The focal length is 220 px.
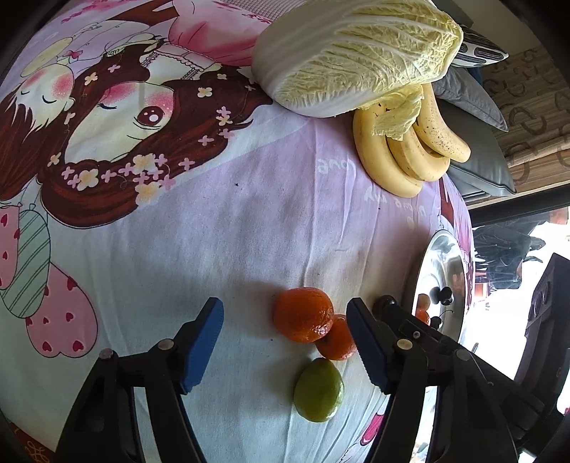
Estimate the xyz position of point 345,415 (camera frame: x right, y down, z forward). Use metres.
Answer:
(0.061, 0.171, 0.163)

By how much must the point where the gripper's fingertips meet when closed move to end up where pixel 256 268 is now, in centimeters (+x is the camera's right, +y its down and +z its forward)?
(-1.8, -1.9, 1.6)

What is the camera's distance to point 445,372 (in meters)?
0.060

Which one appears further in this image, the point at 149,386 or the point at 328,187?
the point at 328,187

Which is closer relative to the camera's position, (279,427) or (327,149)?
(279,427)

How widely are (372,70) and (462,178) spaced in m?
0.523

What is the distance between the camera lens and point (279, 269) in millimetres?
155

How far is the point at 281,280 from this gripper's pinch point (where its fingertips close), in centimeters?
2.6

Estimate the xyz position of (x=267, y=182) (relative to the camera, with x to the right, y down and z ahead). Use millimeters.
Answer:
(-13, -46, 158)

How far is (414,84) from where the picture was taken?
10.8cm

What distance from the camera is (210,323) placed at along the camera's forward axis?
0.095 metres

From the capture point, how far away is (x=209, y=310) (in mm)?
101

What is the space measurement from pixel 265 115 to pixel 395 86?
111mm

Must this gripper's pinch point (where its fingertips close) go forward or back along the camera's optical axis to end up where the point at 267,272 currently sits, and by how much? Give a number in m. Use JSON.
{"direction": "forward", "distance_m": 0.020}

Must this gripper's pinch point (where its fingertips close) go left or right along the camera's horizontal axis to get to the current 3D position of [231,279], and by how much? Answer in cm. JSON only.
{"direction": "left", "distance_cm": 3.4}

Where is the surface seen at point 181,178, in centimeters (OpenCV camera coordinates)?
(-6.7, -4.3, 12.7)

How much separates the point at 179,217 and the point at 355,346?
15.4cm

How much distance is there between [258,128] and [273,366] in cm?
18.4

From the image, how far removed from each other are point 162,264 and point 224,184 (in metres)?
0.068

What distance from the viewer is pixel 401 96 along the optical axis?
121 millimetres

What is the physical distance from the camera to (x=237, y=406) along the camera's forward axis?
4.79 inches

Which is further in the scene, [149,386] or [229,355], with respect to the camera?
[229,355]

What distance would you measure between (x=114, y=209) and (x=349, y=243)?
188 millimetres

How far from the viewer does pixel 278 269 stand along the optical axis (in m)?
0.155

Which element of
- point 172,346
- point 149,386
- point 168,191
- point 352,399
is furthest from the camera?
point 352,399

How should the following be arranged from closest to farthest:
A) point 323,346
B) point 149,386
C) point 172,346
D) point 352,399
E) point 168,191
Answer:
point 149,386, point 172,346, point 168,191, point 323,346, point 352,399

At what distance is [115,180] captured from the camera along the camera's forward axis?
10.5 cm
